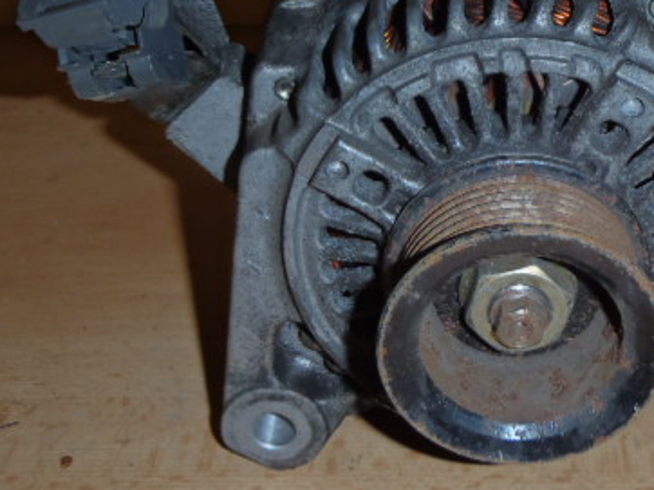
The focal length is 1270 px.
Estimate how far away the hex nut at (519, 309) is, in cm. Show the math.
Opposite edges: (461, 295), (577, 295)
Real size ≈ 2.7 cm
Size in the image = 577 − 461 = 116 px
Distance from the camera = focal length × real size / size in the image = 1270 × 2.7 / 116 = 29.6 cm
